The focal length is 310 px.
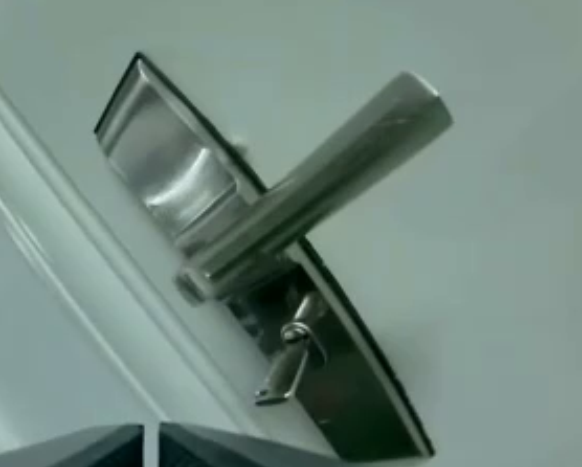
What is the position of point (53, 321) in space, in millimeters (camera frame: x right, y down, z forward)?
(-303, 116, 321)

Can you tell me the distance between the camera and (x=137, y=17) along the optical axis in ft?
0.517

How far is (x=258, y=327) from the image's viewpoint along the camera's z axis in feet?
0.675

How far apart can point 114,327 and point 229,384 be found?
121 mm

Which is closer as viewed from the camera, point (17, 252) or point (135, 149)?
point (135, 149)

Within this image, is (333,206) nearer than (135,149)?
Yes

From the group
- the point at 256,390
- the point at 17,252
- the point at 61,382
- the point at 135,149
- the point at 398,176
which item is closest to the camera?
the point at 398,176

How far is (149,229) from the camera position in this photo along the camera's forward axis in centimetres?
21.6

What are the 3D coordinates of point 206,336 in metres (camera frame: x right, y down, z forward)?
(-0.064, 0.082, 0.240)

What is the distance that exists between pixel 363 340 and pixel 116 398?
1.102 feet

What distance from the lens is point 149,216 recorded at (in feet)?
0.693

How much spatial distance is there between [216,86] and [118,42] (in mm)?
76

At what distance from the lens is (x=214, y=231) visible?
18.9 centimetres

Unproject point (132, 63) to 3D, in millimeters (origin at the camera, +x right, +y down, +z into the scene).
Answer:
(-87, -108, 167)

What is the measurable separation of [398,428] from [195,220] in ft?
0.627

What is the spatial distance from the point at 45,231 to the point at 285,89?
25.0 centimetres

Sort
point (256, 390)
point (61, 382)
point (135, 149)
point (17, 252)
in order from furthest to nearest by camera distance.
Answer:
point (61, 382) → point (17, 252) → point (256, 390) → point (135, 149)

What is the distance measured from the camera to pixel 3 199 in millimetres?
232

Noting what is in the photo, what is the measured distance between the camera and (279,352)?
0.207m

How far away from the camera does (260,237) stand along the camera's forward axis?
11.8 cm

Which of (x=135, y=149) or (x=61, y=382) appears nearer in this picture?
(x=135, y=149)

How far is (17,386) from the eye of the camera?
0.563 m

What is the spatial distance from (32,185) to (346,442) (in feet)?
1.157
